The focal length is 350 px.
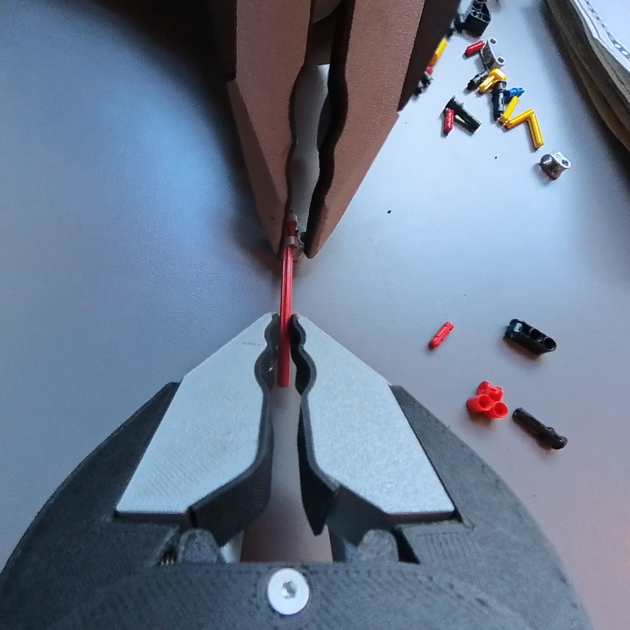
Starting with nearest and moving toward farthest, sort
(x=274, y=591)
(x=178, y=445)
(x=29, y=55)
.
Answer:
(x=274, y=591) → (x=178, y=445) → (x=29, y=55)

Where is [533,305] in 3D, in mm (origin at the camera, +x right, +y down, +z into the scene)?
(115, -3, 198)

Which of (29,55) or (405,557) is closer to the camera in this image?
(405,557)

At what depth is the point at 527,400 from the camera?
0.576 ft

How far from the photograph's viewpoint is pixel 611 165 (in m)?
0.255

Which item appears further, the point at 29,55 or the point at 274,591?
the point at 29,55

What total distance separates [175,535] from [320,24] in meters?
0.204

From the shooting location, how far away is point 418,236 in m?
0.198

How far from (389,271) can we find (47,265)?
15.8 centimetres

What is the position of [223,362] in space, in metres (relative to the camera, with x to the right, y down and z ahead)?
(-0.028, 0.015, 0.101)

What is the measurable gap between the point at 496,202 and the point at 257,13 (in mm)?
160

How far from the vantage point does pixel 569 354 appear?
192mm

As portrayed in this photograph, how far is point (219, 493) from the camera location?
0.062m

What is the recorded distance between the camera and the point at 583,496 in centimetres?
16.4

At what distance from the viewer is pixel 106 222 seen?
0.517 ft

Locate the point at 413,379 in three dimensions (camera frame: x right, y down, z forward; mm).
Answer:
(45, 32, 166)

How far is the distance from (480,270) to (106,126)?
206mm

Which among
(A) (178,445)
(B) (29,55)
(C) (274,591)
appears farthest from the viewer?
(B) (29,55)

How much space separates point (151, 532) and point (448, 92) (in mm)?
281

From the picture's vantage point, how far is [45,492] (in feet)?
0.369

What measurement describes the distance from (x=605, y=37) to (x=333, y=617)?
0.368 metres

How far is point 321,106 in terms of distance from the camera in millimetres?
216
